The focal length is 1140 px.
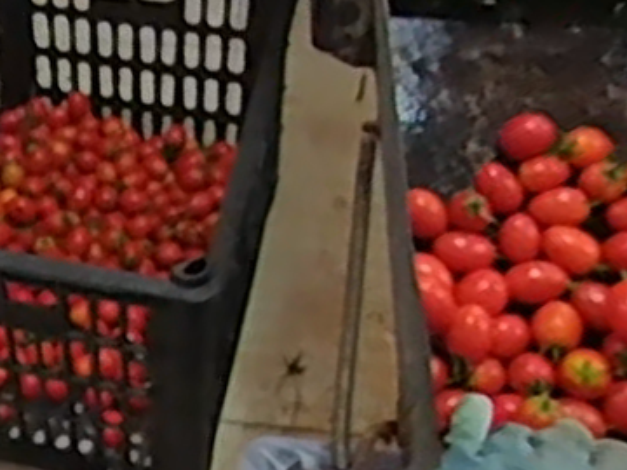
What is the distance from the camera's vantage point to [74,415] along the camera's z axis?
0.99 meters

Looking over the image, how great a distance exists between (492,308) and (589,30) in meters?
0.21

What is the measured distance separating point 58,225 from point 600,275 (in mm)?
633

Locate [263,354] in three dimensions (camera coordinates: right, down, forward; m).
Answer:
(-0.051, 0.117, 1.130)

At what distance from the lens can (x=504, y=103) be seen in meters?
0.73

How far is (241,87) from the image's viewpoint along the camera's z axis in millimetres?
1229

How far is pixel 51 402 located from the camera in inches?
38.94

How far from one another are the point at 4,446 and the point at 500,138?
0.54 m

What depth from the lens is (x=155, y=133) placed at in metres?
1.28

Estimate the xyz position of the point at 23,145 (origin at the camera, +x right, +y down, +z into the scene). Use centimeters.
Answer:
(-31.7, -9.9, 121.8)

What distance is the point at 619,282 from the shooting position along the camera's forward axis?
66.8 centimetres

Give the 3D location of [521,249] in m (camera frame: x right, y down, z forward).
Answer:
(0.113, 0.008, 0.678)

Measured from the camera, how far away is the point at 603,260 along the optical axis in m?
0.67

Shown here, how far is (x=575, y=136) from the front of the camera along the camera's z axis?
27.57 inches

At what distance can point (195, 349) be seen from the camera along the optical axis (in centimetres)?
90.3
